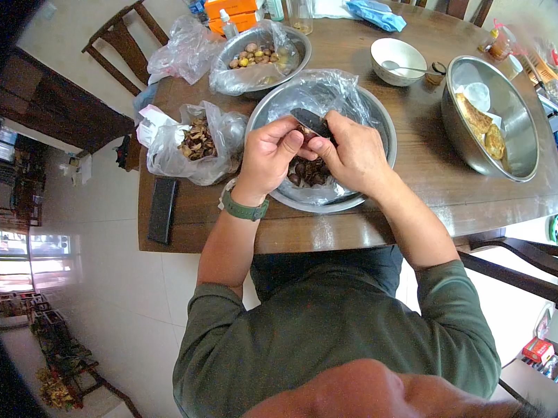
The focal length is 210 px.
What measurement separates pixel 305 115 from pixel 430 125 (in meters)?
0.354

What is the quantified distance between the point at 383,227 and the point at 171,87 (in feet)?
2.384

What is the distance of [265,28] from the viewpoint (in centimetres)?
39.0

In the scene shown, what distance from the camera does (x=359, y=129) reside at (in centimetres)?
24.0

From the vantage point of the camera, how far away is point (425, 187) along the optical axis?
1.220 ft

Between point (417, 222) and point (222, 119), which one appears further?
point (222, 119)

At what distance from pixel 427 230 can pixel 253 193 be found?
0.893 feet

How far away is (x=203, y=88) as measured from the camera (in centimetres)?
52.5

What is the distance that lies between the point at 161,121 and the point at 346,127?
440 millimetres

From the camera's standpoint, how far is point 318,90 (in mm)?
373

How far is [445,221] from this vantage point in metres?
0.355

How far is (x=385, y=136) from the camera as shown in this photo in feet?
1.076

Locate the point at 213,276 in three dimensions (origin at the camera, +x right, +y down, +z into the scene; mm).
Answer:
(-124, 124, 374)

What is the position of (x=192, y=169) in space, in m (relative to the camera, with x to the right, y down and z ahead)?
(-0.156, -0.069, 0.358)

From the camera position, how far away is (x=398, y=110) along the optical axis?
15.40 inches

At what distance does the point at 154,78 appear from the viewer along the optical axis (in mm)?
536

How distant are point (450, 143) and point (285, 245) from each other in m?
0.442

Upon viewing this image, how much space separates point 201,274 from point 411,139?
1.711 ft

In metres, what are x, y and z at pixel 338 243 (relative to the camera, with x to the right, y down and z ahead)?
(0.116, 0.067, 0.402)
